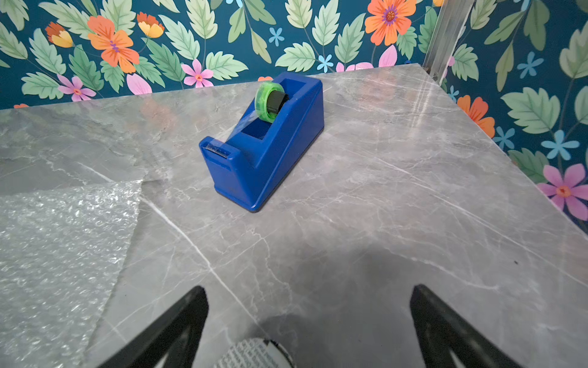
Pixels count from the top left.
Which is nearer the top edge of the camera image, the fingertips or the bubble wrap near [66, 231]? The bubble wrap near [66, 231]
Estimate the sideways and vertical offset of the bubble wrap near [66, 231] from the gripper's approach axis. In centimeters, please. 25.1 to the left, then 5.5 down
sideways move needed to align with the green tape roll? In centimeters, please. 3.7 to the left
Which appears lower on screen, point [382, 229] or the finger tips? The finger tips
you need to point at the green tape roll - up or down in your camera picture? up
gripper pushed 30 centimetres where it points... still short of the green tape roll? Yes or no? No
